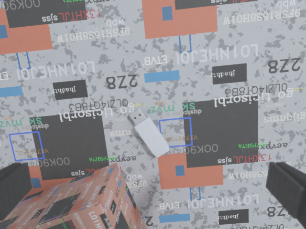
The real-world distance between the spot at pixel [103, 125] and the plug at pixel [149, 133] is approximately 1.9 inches.
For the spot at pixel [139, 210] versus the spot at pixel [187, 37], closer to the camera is the spot at pixel [187, 37].
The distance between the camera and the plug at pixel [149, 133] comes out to 7.8 inches.
